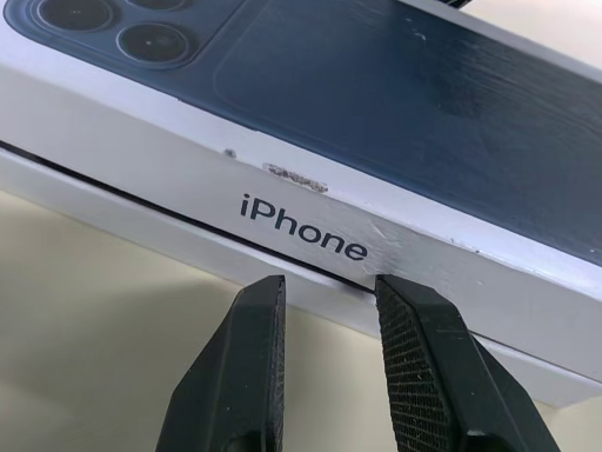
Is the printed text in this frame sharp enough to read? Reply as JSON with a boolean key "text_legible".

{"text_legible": true}

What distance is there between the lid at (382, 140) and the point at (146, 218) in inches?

2.3

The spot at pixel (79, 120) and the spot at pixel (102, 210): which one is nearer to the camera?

spot at pixel (79, 120)

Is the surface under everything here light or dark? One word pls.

Light

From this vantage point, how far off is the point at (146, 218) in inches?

4.4

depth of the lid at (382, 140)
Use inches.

3.9

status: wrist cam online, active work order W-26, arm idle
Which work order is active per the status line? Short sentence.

The active work order is W-26.

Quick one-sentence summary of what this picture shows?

A gripper's two dark jaws are in front of a scuffed white iPhone box with a dark blue phone pictured on its top, on a pale surface.

